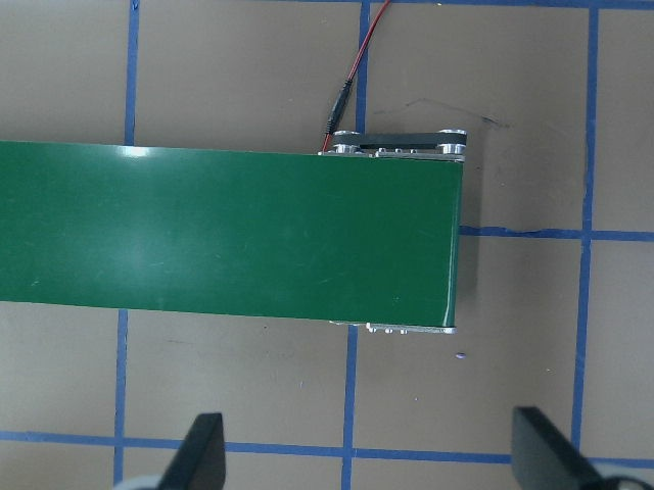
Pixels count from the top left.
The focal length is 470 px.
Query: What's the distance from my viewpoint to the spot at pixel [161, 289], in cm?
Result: 42.8 centimetres
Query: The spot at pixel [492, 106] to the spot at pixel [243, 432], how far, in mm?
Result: 431 millimetres
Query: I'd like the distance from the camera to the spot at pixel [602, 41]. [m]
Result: 0.487 metres
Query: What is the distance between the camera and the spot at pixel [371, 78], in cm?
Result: 49.2 centimetres
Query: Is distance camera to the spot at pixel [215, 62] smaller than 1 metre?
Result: Yes
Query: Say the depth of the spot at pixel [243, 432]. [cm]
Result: 50.3 centimetres
